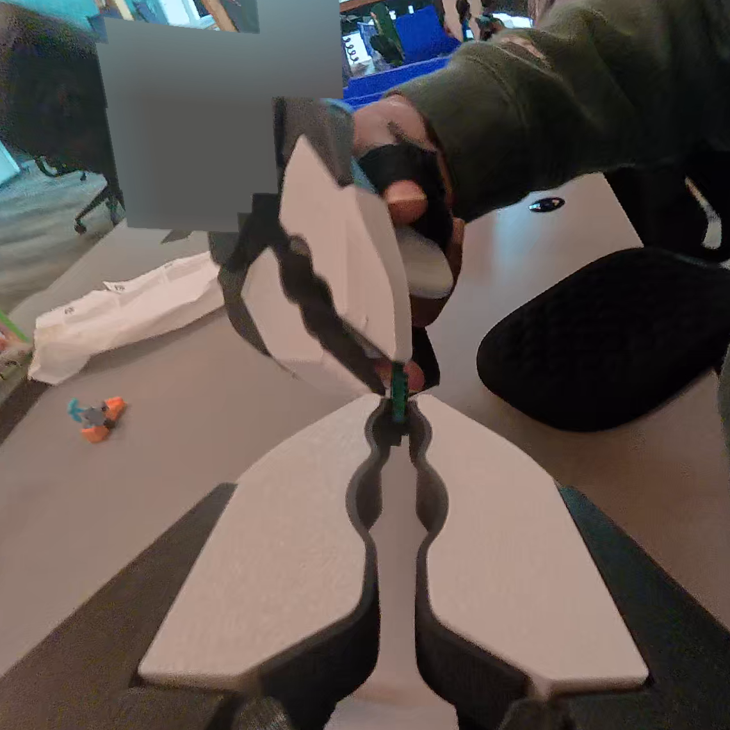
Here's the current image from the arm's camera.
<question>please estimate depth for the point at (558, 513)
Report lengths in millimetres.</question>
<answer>It's roughly 84 mm from the lens.</answer>
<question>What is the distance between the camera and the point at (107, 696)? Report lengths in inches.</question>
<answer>2.3 in, roughly.</answer>
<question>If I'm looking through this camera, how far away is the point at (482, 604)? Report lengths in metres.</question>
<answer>About 0.067 m from the camera.</answer>
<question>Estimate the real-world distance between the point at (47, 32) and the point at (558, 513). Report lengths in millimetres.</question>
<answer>I get 209 mm.</answer>
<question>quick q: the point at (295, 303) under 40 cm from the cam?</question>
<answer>yes</answer>
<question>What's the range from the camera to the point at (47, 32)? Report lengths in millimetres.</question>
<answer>About 187 mm from the camera.</answer>
